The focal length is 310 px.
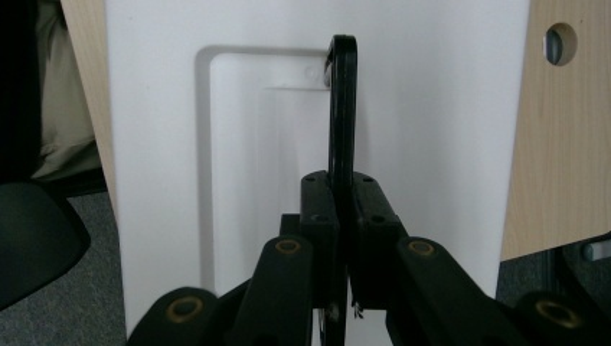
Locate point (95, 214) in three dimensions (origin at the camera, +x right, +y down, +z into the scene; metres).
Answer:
(-0.589, 0.113, 0.878)

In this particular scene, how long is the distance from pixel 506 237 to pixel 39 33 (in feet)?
1.944

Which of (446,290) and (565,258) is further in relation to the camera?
(565,258)

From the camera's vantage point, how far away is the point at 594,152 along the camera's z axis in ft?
1.328

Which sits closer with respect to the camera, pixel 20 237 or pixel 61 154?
pixel 20 237

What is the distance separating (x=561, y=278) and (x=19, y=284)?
168.3 centimetres

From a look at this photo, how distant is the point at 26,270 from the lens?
26.1 cm

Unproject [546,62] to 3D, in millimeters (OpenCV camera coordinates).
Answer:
(292, -134, 373)

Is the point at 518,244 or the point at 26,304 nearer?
the point at 518,244

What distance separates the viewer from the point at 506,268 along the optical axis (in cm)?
123.0

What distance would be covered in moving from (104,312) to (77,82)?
2.761 feet

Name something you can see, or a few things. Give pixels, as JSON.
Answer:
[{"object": "flat white plastic lid", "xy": [433, 144]}, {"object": "thin black plastic bail", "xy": [342, 108]}]

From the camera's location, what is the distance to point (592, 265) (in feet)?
4.269

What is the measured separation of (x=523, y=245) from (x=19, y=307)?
121.9 cm

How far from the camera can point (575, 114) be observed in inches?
15.40

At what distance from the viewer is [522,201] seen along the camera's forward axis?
390 millimetres

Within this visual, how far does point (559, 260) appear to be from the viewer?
1.265 meters

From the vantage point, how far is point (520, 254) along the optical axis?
1.305 ft
